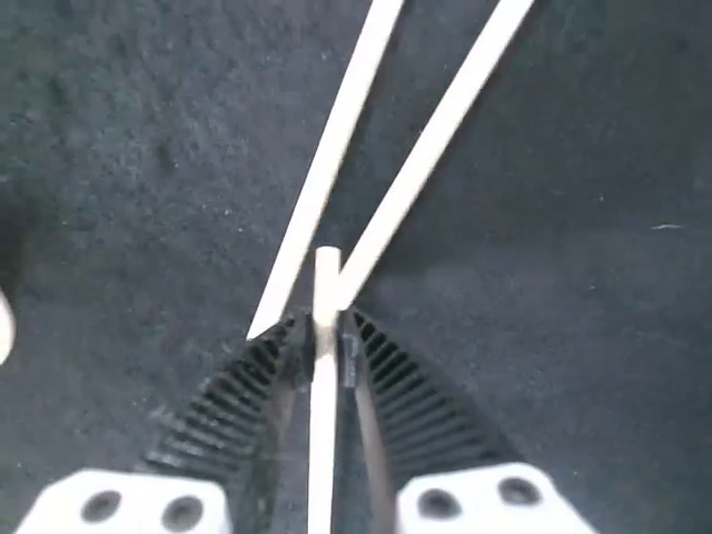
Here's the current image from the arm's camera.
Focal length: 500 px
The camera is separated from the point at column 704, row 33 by 11.1 centimetres.
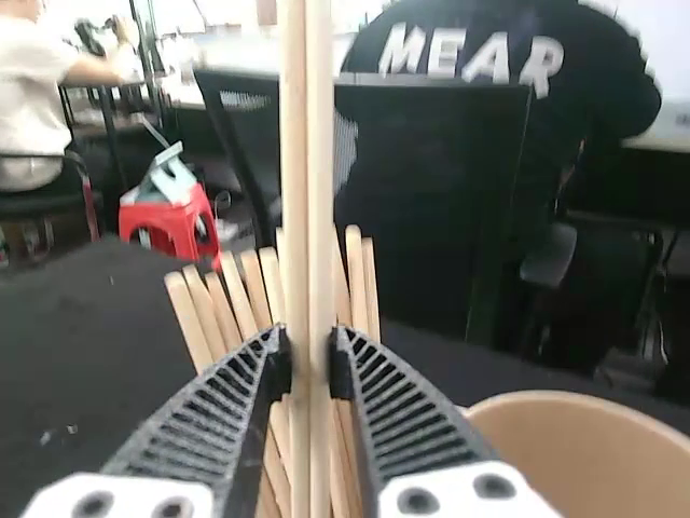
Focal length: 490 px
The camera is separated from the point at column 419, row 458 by 8.3 centimetres.
